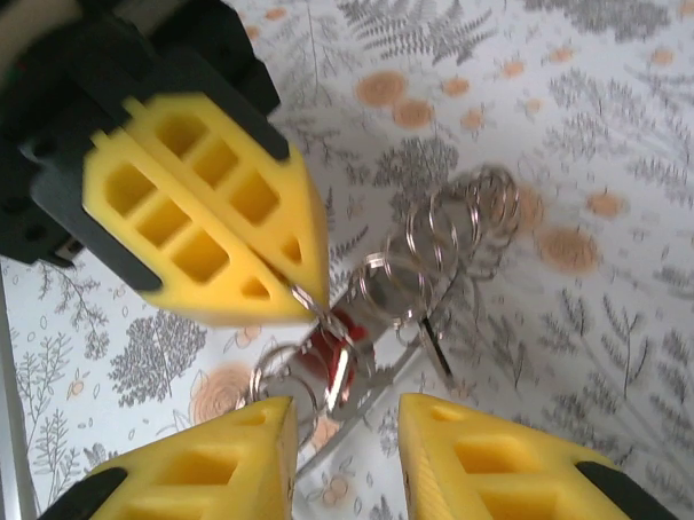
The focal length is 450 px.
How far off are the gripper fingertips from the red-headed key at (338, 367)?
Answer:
2.5 centimetres.
